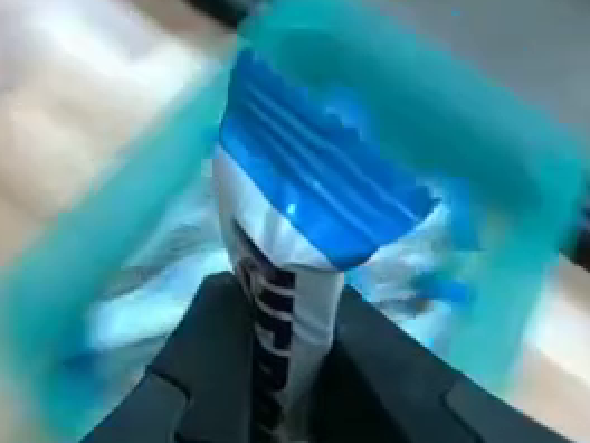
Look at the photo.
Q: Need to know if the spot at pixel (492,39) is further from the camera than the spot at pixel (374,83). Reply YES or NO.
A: YES
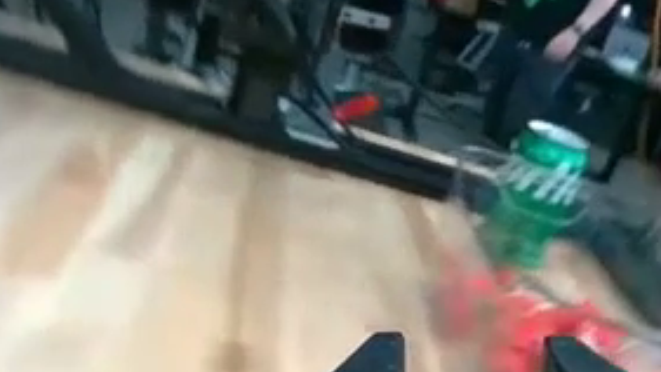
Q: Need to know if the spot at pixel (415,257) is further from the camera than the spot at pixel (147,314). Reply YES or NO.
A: YES
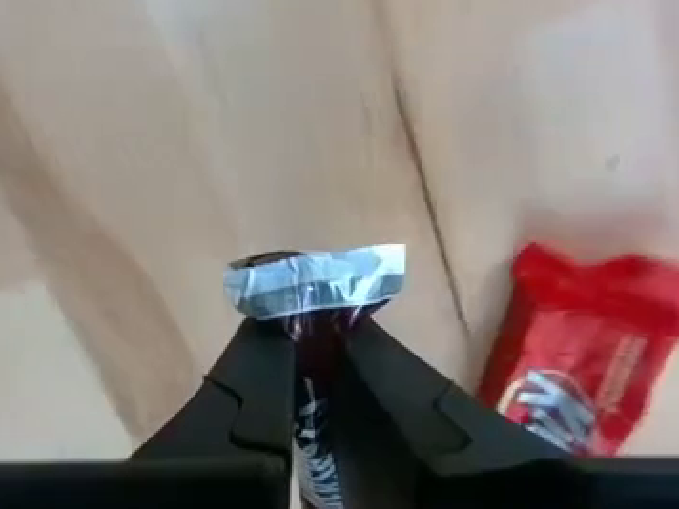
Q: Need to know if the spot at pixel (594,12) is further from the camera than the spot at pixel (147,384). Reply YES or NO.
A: NO
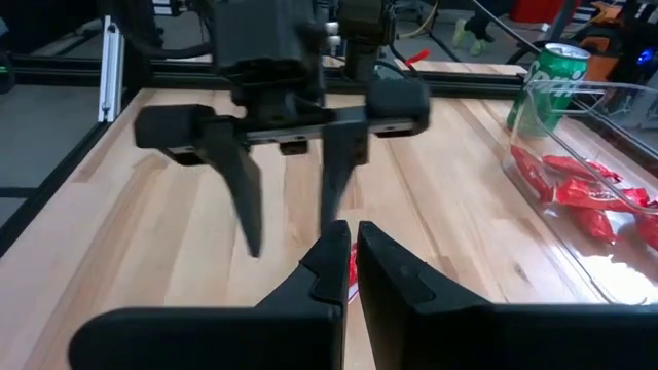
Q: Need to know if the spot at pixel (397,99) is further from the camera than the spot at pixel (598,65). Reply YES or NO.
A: NO
